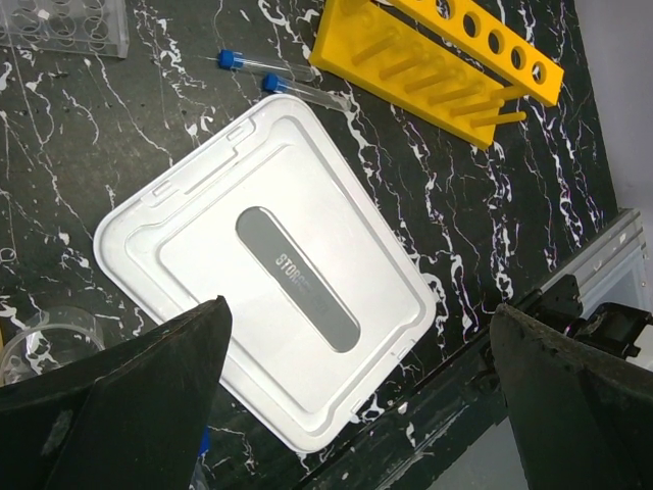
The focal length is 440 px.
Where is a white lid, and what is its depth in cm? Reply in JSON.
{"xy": [255, 227], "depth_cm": 37.6}
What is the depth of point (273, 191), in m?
0.38
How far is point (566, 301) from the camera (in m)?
0.62
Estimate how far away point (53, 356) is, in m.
0.32
